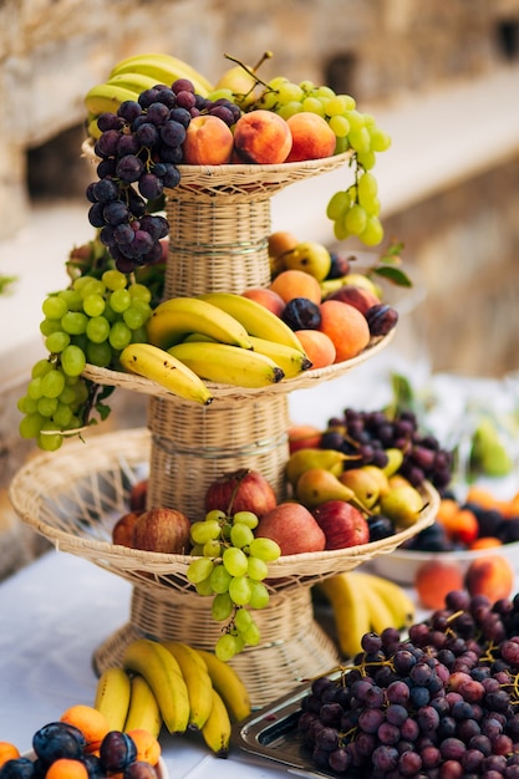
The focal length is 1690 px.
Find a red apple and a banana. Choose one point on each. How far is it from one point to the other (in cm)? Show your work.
Red apple: at (240, 493), depth: about 187.6 cm
Banana: at (228, 363), depth: about 175.3 cm
Offset in the image plane: about 14.2 cm
Depth offset = 187.6 - 175.3 = 12.3 cm
Straight-line distance = sqrt(offset in the image plane^2 + depth offset^2) = sqrt(14.2^2 + 12.3^2) = 18.8 cm
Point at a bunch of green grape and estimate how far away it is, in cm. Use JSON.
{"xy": [77, 346], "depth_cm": 183.3}
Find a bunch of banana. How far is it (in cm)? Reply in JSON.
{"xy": [214, 345], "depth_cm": 177.5}
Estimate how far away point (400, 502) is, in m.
2.001
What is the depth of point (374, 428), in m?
2.196
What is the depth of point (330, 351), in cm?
184.8
